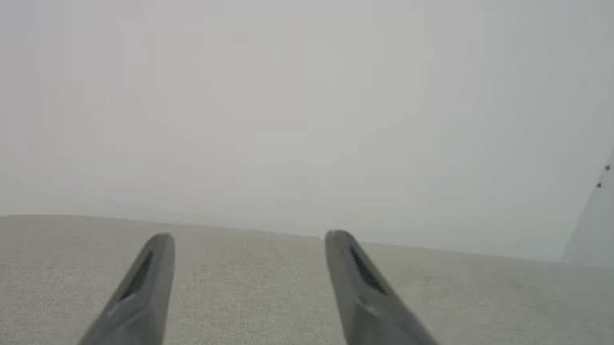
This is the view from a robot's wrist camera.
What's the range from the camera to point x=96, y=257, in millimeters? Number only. 388
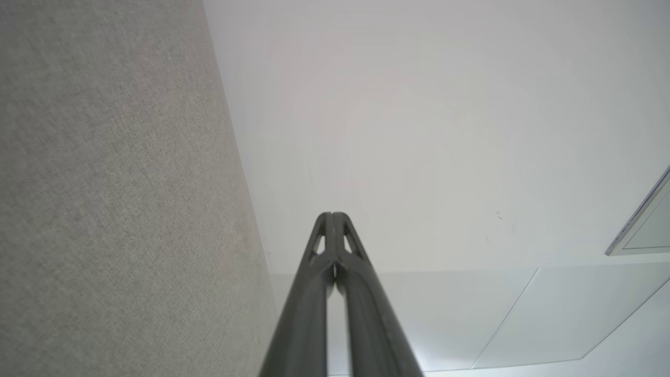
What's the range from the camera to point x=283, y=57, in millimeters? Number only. 488
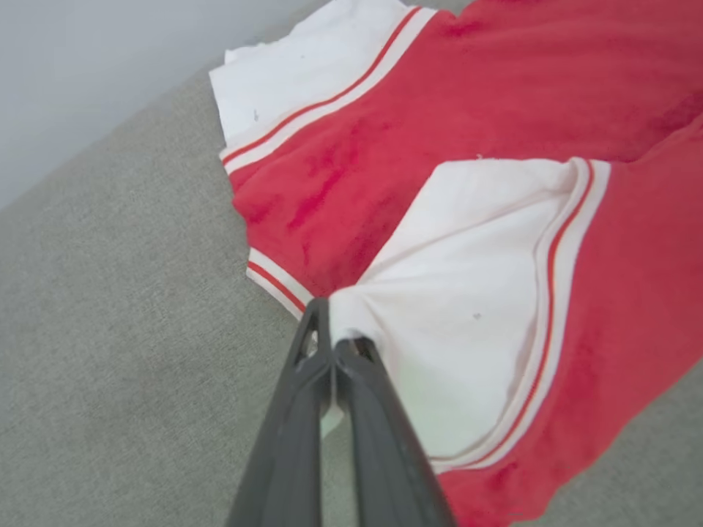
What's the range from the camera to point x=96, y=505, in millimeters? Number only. 180
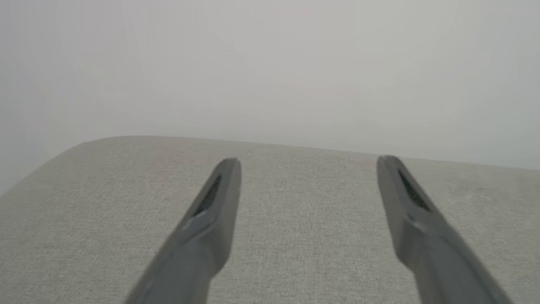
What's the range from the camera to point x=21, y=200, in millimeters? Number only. 407
